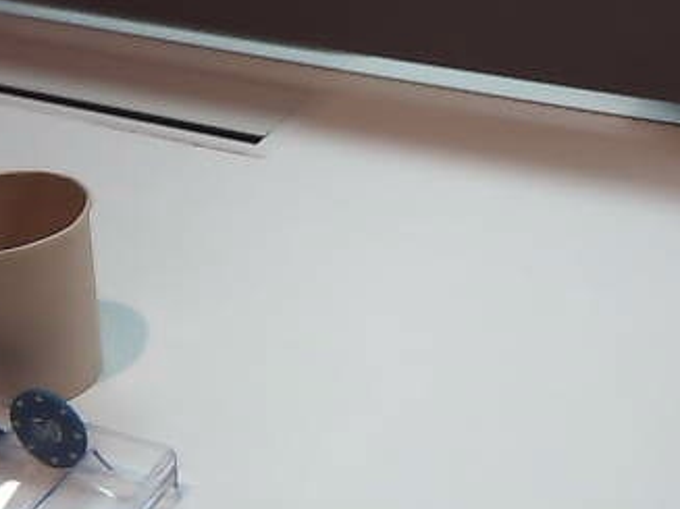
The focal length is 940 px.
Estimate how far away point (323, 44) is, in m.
0.745
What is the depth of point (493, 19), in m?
0.681
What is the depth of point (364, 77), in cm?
75.8
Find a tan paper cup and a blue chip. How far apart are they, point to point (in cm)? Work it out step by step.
Tan paper cup: at (21, 320), depth: about 42.8 cm
Blue chip: at (50, 429), depth: about 40.3 cm
Offset in the image plane: about 5.1 cm
Depth offset = 42.8 - 40.3 = 2.5 cm
Distance = sqrt(offset in the image plane^2 + depth offset^2) = sqrt(5.1^2 + 2.5^2) = 5.7 cm
